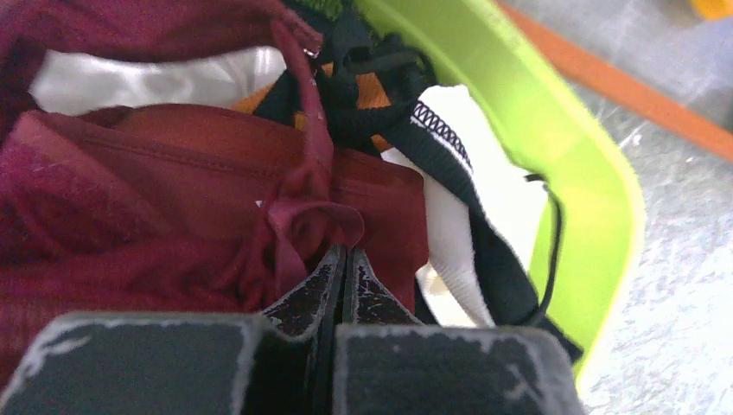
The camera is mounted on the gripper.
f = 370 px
the point at (587, 165) depth from viewpoint: 21 cm
the point at (480, 228) depth: 17 cm
the point at (98, 264) compared to the point at (238, 99), nearer: The point at (98, 264)
the point at (243, 199) → the point at (413, 34) length: 12 cm
which farther the point at (413, 34) vs the point at (243, 199): The point at (413, 34)
measured distance the point at (594, 258) to the point at (587, 165): 6 cm
